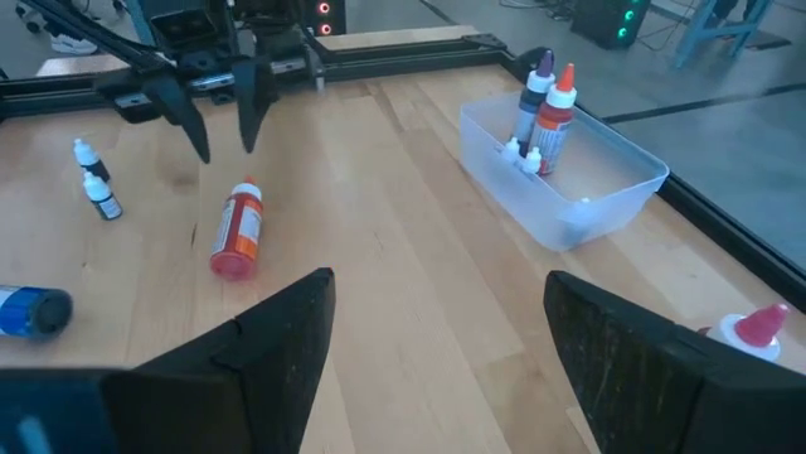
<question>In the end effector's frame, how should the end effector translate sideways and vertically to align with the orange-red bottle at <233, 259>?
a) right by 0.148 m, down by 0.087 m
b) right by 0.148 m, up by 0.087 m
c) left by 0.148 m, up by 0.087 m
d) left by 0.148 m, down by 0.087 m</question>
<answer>d</answer>
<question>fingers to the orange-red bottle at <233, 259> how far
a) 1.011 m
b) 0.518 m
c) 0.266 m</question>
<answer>c</answer>
